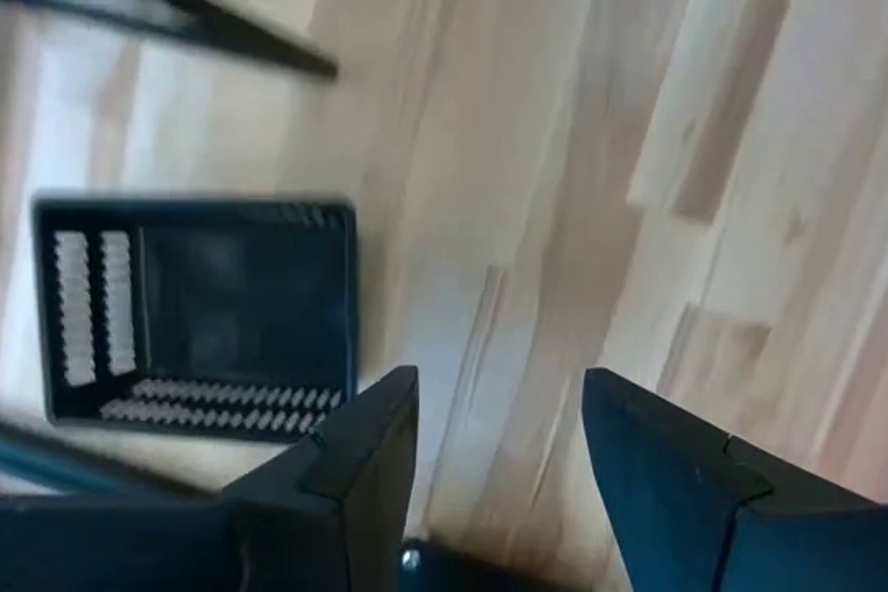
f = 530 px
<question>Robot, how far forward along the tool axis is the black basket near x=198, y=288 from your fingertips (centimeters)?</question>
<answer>Roughly 18.6 cm ahead of the tips.</answer>
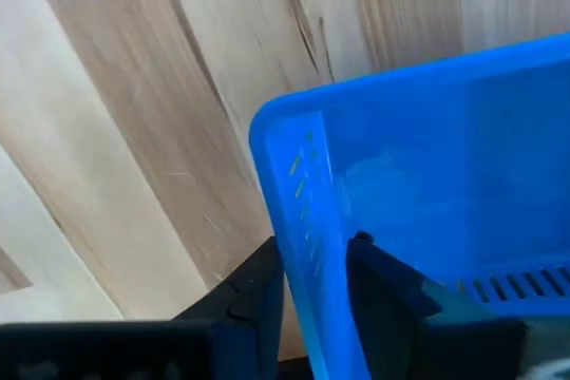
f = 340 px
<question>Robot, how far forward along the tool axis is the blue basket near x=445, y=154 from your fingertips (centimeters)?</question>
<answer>Roughly 3.3 cm ahead of the tips.</answer>
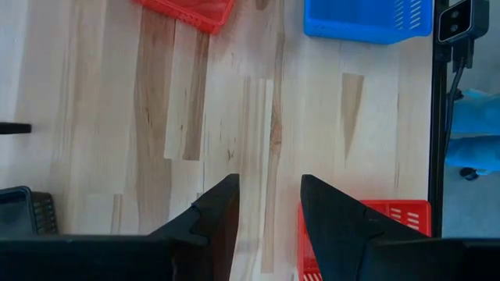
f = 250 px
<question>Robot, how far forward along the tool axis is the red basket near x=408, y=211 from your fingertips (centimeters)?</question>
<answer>Roughly 16.5 cm ahead of the tips.</answer>
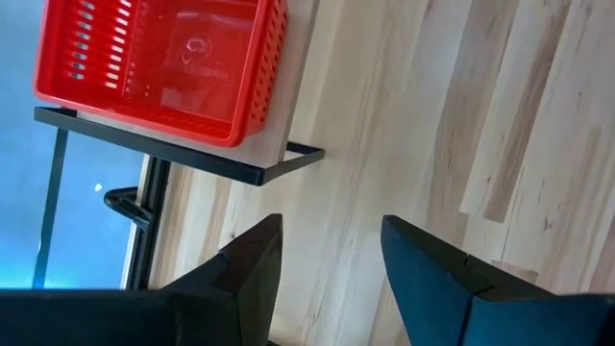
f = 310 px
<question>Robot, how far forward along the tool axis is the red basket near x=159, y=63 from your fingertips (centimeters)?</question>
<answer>Roughly 16.7 cm ahead of the tips.</answer>
